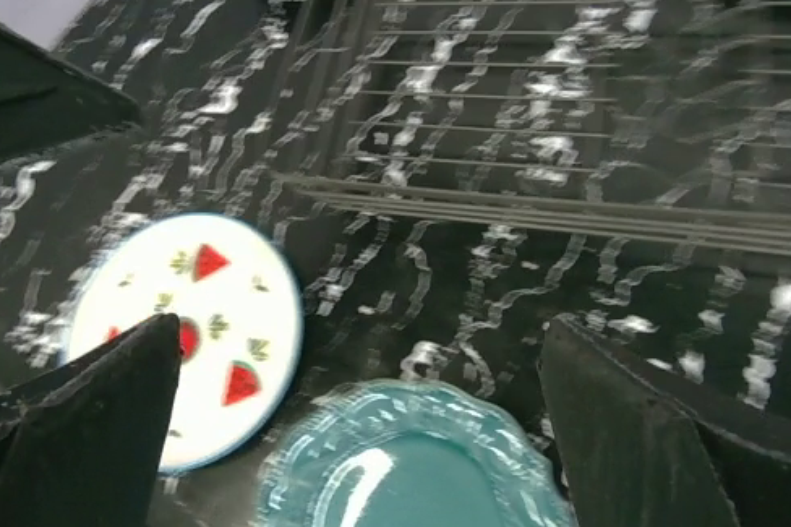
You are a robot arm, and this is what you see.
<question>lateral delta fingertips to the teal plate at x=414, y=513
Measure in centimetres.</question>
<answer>Right 3.7 centimetres.</answer>
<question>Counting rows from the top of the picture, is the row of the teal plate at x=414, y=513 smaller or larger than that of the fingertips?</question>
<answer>Larger.</answer>
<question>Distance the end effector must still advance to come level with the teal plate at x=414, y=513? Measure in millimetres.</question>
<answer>55 millimetres.</answer>
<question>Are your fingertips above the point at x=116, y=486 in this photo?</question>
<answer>Yes.</answer>
